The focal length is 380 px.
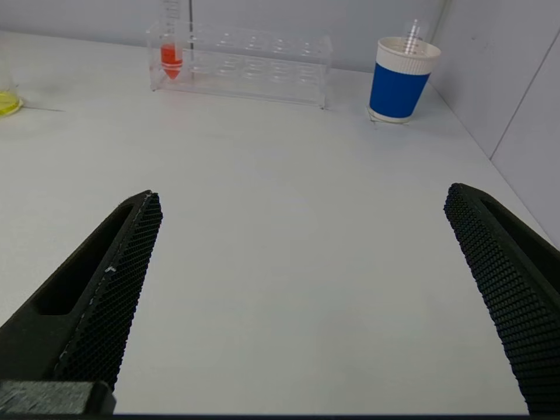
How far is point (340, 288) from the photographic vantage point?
0.274m

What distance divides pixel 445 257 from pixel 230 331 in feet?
0.615

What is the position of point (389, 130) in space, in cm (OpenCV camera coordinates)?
(14.0, -10.1, 48.9)

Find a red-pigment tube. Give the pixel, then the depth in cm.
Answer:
(170, 58), 49.3 cm

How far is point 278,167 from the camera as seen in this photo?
392 millimetres

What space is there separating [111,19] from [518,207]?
2.173 ft

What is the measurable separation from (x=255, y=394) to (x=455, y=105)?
20.18 inches

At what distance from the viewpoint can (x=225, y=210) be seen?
12.93 inches

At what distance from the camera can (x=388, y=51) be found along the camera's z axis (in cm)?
45.2

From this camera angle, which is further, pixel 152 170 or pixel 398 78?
pixel 398 78

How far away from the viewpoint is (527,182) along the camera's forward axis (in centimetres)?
39.3

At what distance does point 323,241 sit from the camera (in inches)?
12.27

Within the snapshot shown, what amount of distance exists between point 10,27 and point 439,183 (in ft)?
2.402

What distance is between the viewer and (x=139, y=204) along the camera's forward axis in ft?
0.374

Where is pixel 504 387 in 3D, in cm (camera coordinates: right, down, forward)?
(13.5, 10.6, 22.7)

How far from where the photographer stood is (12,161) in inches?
13.76

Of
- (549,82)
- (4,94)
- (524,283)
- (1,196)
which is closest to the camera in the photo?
(524,283)

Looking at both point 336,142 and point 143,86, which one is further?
point 143,86
